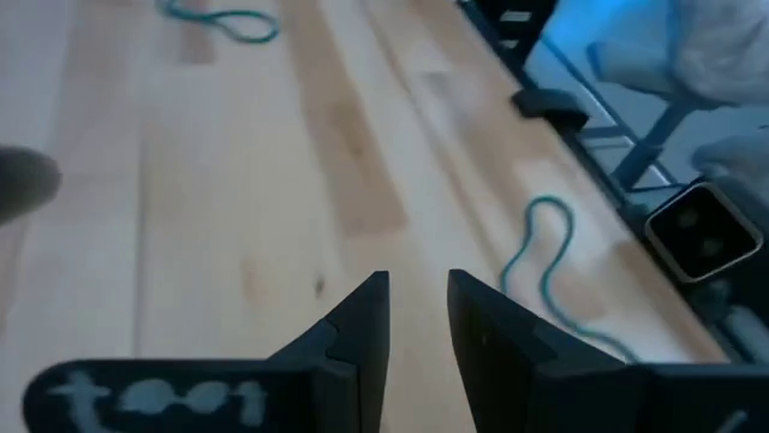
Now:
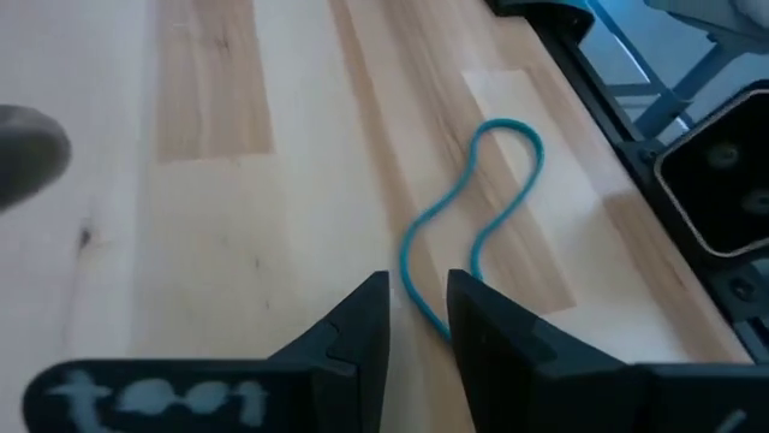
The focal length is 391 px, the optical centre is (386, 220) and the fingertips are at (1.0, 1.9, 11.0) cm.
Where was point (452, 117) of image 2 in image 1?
[511, 196]
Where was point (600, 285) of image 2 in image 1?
[620, 304]
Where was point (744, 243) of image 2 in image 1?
[708, 271]
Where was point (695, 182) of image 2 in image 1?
[673, 234]
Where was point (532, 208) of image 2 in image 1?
[572, 255]
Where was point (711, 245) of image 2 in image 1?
[688, 274]
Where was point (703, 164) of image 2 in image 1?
[676, 224]
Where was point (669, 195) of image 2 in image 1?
[659, 243]
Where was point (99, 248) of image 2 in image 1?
[328, 292]
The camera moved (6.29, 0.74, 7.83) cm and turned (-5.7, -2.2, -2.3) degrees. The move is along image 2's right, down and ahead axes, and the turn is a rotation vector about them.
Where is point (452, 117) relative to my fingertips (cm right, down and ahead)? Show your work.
Match in image 1: (511, 196)
Lens distortion: small
Without the rotation = (511, 196) rotated by (5.7, 2.2, 2.3) degrees = (531, 161)
Disparity in x = 531 - 452 = 79 px
Pixels from centre = 531 - 386 = 145 px
Depth = (focal length * move right - pixels from centre * move ahead) / disparity = (391 * 6.29 - 145 * 7.83) / 79 = (2459.39 - 1135.35) / 79 = 1324.04 / 79 = 16.8 cm
Right of the camera = (x - centre x) * depth / focal length = (452 - 386) * 16.8 / 391 = 2.8 cm
Down from the camera = (y - centre y) * depth / focal length = (117 - 220) * 16.8 / 391 = -4.4 cm
Offset = (right, down, depth) - fingertips = (2.8, -4.4, 16.8) - (1.0, 1.9, 11.0) = (1.8, -6.3, 5.8) cm
Would the fingertips close on that exact spot? no
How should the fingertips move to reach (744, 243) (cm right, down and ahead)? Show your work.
Match in image 1: (708, 271)
Lens distortion: small, but the point shifts too little to triangulate reliably
Estimated depth: about 13.2 cm
Right of the camera: about 12.3 cm
Down from the camera: about 0.8 cm
Offset = (right, down, depth) - fingertips = (12.3, 0.8, 13.2) - (1.0, 1.9, 11.0) = (11.3, -1.1, 2.2) cm
Would the fingertips close on that exact spot? no
